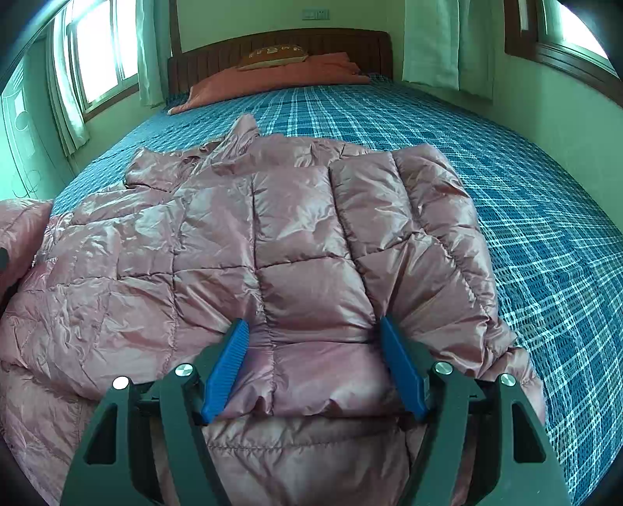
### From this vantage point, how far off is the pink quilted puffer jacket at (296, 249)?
I'd say 124 millimeters.

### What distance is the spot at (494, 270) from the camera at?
Maybe 132 millimeters.

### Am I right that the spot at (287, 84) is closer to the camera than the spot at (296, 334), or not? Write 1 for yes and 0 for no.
0

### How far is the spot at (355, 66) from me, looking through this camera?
895 millimeters, roughly.

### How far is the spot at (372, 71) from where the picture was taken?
That's 1107 millimeters.

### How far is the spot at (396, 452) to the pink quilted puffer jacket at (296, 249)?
109 millimeters or so.

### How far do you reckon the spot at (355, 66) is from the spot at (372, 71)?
It's about 334 millimeters.

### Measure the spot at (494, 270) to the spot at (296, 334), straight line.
Close to 138 millimeters.

